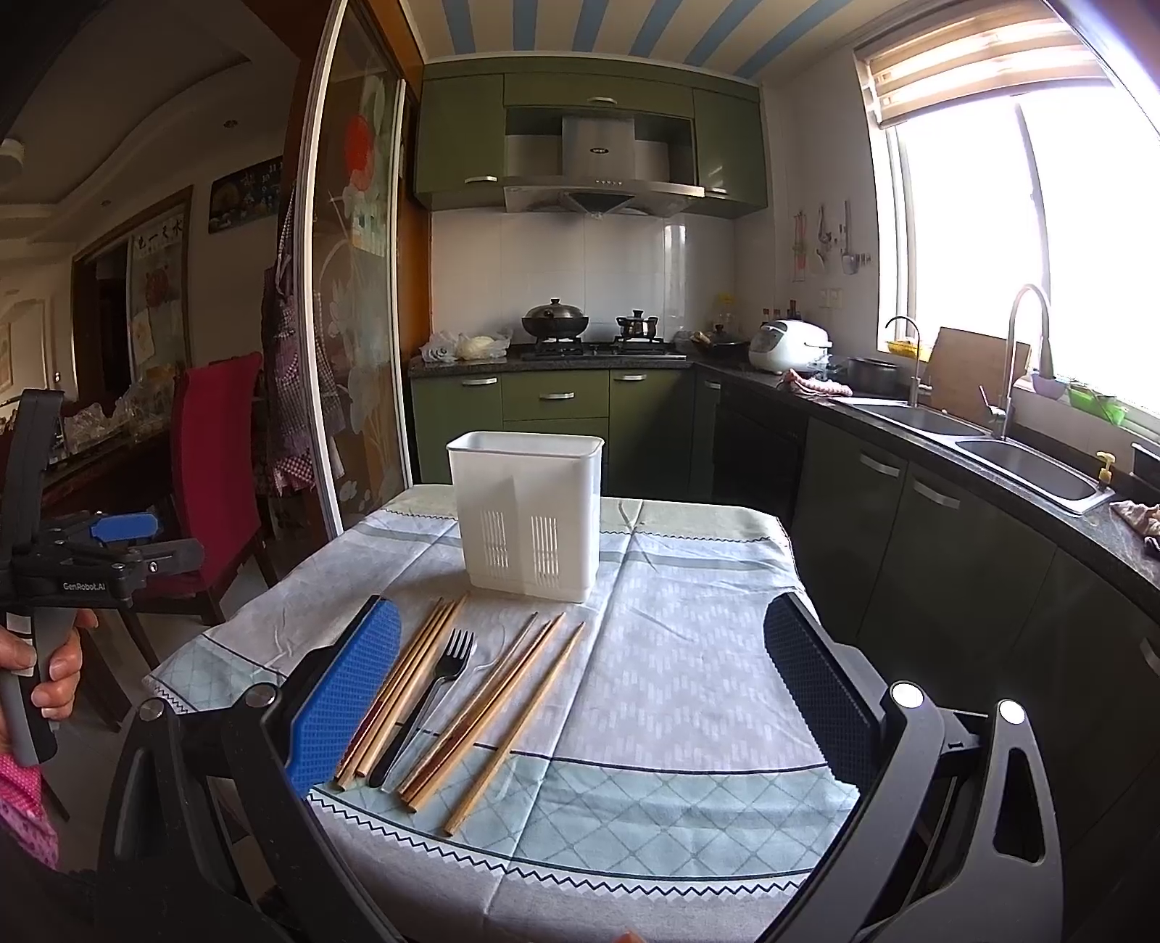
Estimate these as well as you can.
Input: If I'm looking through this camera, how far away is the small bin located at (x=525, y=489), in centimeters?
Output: It's about 40.1 cm away.
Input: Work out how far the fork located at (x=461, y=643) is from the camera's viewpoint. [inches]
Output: Close to 14.8 in.
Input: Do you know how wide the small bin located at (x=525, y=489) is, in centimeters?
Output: It measures about 14.0 cm.
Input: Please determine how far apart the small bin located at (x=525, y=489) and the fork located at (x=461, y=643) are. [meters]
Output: 0.153 m or so.
